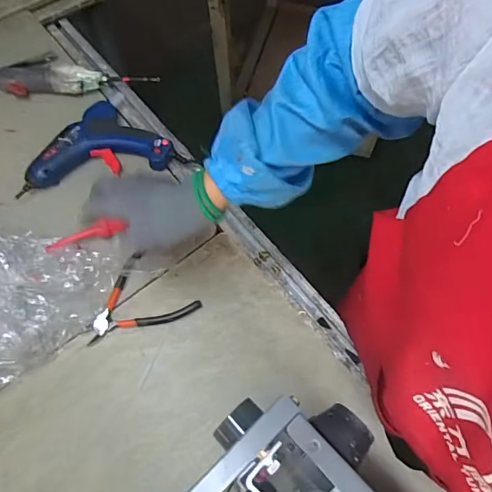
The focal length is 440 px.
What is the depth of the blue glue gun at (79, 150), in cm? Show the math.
Edges: (24, 174), (172, 144)
Actual span ~ 22.9 cm
Span in the image = sqrt((172 - 24)**2 + (174 - 144)**2) = 151 px
Distance from the camera = focal length * actual span / span in the image = 440 * 22.9 / 151 = 66.7 cm
